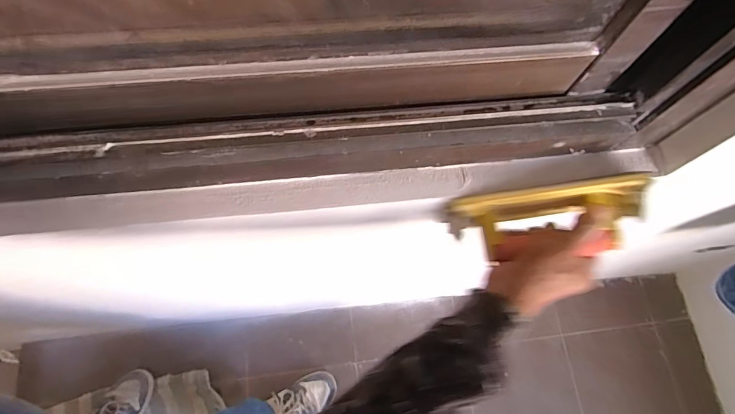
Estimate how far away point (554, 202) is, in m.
0.393
